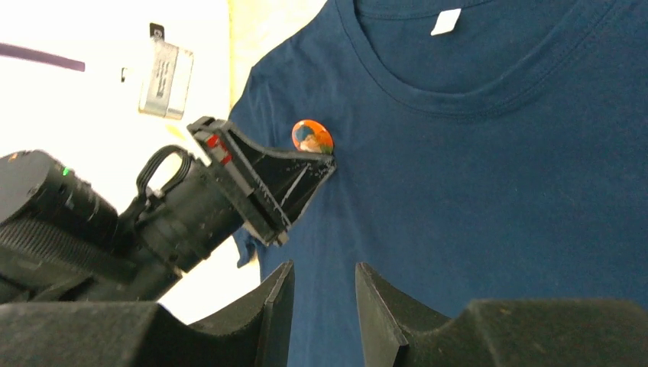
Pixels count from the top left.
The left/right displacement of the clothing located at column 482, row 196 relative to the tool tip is 0.103 m to the right.
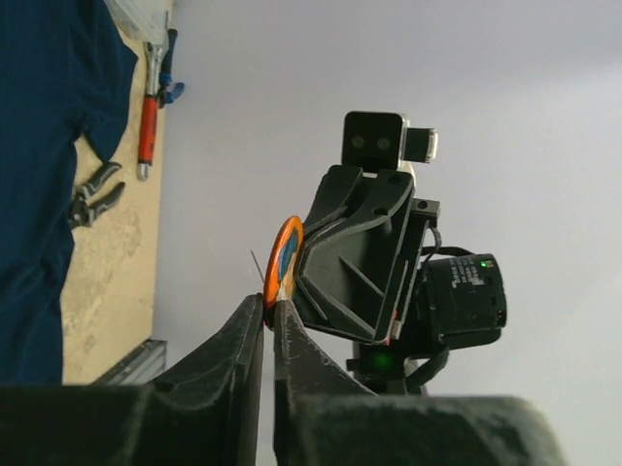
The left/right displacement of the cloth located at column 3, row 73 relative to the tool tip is 0.246 m to the left.
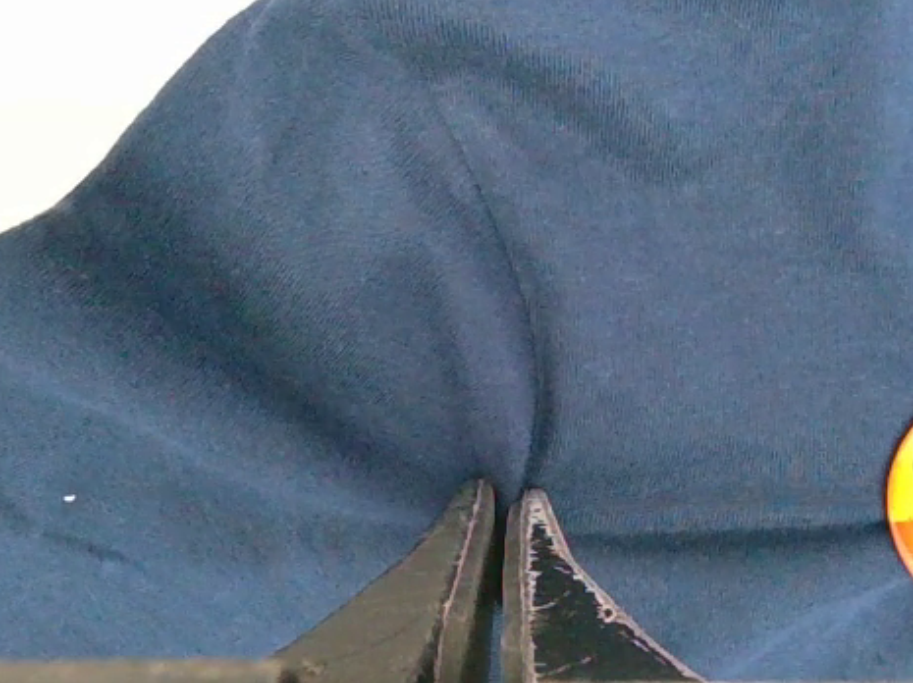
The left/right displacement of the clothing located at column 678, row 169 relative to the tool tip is 0.026 m to the right.
